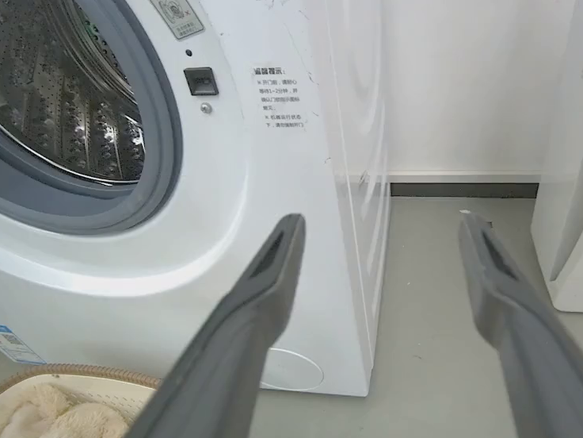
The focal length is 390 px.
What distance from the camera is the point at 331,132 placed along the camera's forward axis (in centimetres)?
31.5

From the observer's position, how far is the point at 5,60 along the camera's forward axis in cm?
62.8

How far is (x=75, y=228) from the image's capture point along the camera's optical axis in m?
0.492

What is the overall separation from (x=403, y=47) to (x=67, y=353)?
769mm

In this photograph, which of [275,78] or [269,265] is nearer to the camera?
[269,265]

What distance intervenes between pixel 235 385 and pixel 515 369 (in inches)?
2.07

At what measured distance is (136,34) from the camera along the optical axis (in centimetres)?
31.9

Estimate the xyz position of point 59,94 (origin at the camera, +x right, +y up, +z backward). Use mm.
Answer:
(-349, 192, -662)

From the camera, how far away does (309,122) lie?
0.298 m

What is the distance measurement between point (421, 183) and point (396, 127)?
0.160 m

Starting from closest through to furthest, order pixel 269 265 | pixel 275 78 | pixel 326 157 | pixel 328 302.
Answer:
1. pixel 269 265
2. pixel 275 78
3. pixel 326 157
4. pixel 328 302

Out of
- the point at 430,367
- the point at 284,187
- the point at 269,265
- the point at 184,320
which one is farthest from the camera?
the point at 430,367

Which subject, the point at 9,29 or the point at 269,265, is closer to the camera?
the point at 269,265

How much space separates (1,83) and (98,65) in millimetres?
128

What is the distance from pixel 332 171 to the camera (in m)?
0.321

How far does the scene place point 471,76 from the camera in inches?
27.79

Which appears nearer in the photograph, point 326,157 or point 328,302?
point 326,157

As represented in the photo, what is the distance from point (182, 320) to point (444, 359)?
0.391 m

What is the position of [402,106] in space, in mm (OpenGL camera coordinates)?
(234, 240, -798)

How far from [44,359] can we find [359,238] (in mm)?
571

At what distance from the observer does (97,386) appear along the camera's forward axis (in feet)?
1.837

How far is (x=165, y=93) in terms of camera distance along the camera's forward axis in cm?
34.5

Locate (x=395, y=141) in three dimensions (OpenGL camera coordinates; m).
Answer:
(0.234, 0.177, -0.860)
